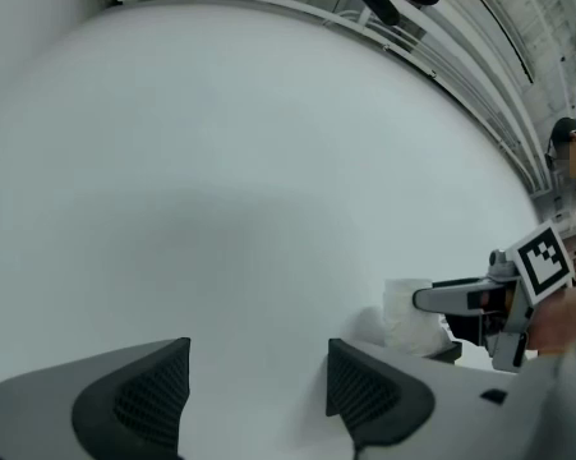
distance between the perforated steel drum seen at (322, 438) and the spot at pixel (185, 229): No perforated steel drum in this image.
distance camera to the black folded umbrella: Black folded umbrella not visible.
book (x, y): Not visible.
